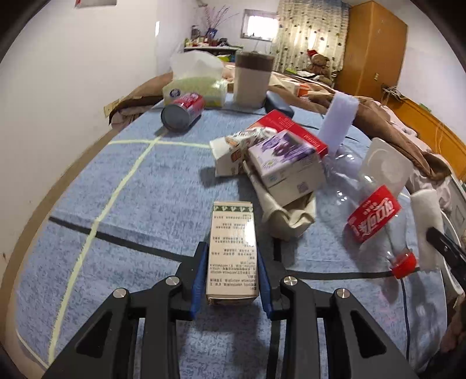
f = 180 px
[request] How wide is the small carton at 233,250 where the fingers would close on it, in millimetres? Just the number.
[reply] 28
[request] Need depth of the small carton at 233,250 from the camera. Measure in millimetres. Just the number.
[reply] 102
